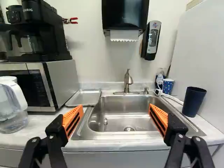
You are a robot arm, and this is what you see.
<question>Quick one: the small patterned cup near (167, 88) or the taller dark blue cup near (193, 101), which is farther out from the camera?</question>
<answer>Probably the small patterned cup.</answer>
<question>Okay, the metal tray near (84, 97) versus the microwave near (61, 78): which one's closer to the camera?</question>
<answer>Going with the microwave.</answer>
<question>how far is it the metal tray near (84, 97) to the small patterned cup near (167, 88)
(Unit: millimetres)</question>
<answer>The distance is about 757 mm.</answer>
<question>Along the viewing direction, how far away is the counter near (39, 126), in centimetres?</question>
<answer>Around 44.0 cm.</answer>
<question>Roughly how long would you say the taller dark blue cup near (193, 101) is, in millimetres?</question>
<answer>My estimate is 182 mm.</answer>
